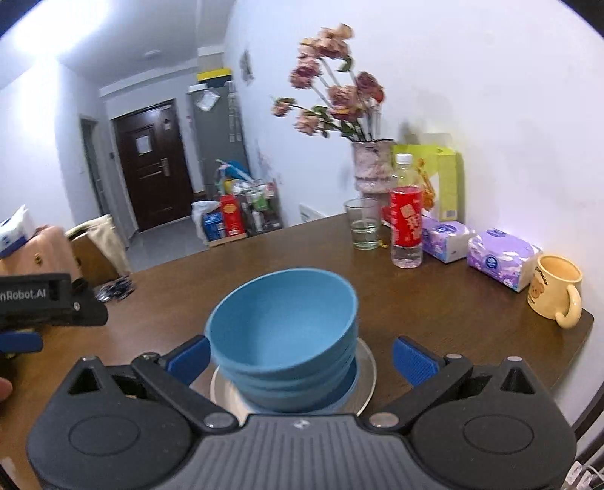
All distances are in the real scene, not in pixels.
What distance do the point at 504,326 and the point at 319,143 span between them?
1.12m

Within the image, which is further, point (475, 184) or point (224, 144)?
point (224, 144)

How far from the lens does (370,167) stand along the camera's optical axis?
2.323ft

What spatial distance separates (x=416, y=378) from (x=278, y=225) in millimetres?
2286

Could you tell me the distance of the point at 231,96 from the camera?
8.559 feet

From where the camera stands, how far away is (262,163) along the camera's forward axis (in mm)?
2321

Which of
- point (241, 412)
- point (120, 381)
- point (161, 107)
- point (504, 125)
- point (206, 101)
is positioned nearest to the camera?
point (120, 381)

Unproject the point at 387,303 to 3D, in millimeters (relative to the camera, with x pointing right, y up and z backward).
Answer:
(142, -53, -457)

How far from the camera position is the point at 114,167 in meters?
3.70

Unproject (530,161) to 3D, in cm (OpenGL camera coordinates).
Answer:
(43.3, 21.0, -36.8)

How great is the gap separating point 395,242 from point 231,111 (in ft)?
9.65

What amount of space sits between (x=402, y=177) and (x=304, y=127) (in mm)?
343

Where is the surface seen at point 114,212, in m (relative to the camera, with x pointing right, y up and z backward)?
(-2.903, 0.924, -3.545)

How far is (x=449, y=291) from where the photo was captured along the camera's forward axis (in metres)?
0.45

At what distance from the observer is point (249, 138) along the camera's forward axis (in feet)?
8.27

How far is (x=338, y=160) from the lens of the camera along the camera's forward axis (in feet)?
3.60

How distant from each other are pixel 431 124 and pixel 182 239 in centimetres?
352.4

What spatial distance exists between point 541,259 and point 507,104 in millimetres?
307

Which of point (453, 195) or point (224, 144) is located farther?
point (224, 144)

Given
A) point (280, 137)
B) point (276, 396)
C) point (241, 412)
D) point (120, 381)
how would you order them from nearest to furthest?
point (120, 381) < point (276, 396) < point (241, 412) < point (280, 137)

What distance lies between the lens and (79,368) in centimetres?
6.4

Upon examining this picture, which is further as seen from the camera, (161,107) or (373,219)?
(161,107)

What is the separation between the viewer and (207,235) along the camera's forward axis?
6.699 ft
